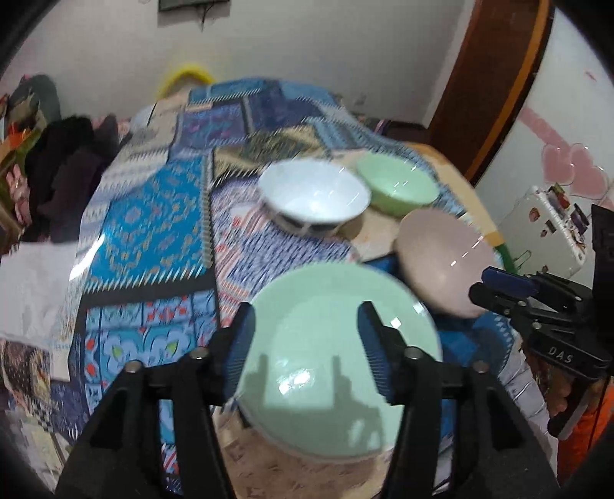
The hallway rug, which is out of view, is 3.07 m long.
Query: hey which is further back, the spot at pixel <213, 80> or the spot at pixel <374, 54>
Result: The spot at pixel <374, 54>.
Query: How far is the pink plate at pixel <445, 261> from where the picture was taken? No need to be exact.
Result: 28 cm.
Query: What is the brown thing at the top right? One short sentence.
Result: It is a wooden door.
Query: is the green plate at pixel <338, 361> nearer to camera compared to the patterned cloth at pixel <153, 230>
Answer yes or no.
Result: Yes.
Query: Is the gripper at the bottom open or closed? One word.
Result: Open
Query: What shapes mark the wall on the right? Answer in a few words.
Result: Pink hearts
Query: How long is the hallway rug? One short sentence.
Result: The hallway rug is 3.07 m long.
